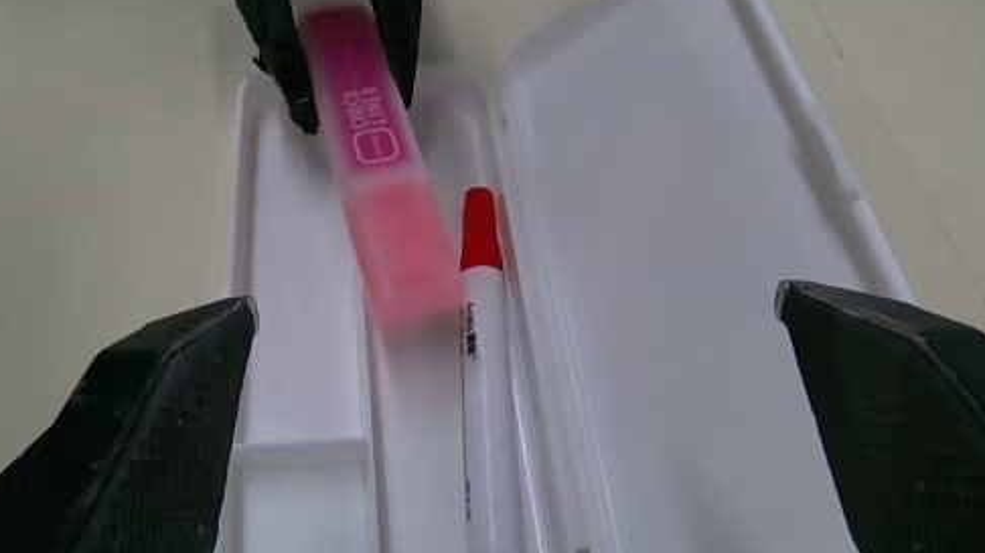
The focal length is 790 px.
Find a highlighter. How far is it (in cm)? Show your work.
Pixel: (373, 183)
Edges: (335, 174), (419, 151)
Apparent size = √((419 - 335)² + (174 - 151)²) = 87 px
Actual size ≈ 2.6 cm
Distance from the camera = focal length · actual size / apparent size = 790 · 2.6 / 87 = 23.6 cm
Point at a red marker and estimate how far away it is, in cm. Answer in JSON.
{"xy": [483, 416], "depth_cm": 21.9}
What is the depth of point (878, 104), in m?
0.320
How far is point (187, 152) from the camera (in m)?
0.262
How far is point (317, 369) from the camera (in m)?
0.224
